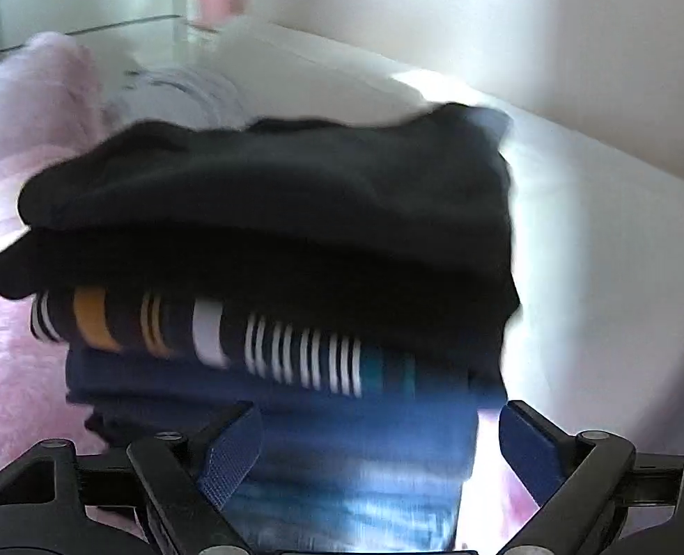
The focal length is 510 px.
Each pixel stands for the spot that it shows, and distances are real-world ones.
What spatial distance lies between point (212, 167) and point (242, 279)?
0.208ft

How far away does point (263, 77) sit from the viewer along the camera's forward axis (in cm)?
100.5

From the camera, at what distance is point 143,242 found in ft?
0.990

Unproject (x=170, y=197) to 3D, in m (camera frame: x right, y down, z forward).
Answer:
(-0.093, -0.044, 0.276)

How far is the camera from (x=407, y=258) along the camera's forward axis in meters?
0.256

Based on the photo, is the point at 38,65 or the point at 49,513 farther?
the point at 38,65

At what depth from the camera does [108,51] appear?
5.904 ft

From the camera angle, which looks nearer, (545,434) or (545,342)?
(545,434)

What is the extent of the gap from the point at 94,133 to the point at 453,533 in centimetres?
83.0

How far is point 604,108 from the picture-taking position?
54.5 centimetres

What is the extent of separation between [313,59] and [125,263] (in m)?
0.704

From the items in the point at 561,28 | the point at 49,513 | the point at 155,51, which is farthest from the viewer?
the point at 155,51

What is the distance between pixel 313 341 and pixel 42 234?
0.664 feet

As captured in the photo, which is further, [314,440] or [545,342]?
[545,342]

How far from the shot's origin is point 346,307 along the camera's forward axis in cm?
27.2

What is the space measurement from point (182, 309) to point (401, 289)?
0.429 ft

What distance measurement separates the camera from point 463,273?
0.254 m

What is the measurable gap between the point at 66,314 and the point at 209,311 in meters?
0.125

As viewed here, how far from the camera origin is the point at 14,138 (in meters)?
0.747

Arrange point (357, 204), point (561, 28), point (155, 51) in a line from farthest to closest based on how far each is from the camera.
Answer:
1. point (155, 51)
2. point (561, 28)
3. point (357, 204)

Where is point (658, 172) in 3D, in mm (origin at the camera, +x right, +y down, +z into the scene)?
(303, -105, 438)

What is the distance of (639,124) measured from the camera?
50.8 cm

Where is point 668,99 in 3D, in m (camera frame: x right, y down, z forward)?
(0.346, -0.195, 0.466)
